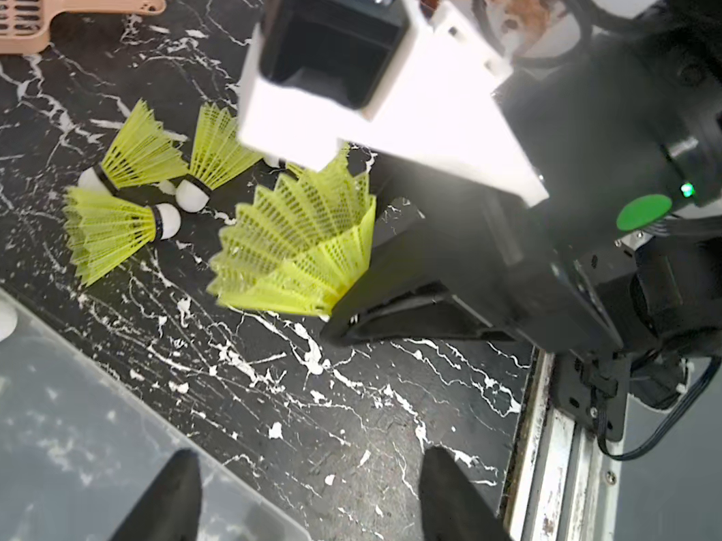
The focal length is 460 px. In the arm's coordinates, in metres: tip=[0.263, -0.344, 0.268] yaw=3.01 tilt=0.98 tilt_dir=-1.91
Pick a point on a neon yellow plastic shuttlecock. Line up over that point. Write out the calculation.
Neon yellow plastic shuttlecock: pixel (298, 242)
Going straight down, the gripper lands at: (208, 470)
Error right in the picture ≈ 0.010 m
Error up in the picture ≈ 0.075 m
Picture right, in the arm's axes = (cos(yaw), sin(yaw)) = (cos(3.01), sin(3.01)) = (-0.991, 0.131)
Picture up, in the arm's axes = (-sin(yaw), cos(yaw)) = (-0.131, -0.991)
Move = error right × picture right + error up × picture up = 0.010 × (-0.991, 0.131) + 0.075 × (-0.131, -0.991) = (-0.020, -0.073) m
New position = tip + move = (0.263, -0.344) + (-0.020, -0.073) = (0.243, -0.417) m
Distance to move = √((-0.020)² + (-0.073)²) = 0.076 m
Lined up before the move (within 0.02 m)? 0.076 ≥ 0.02, so no
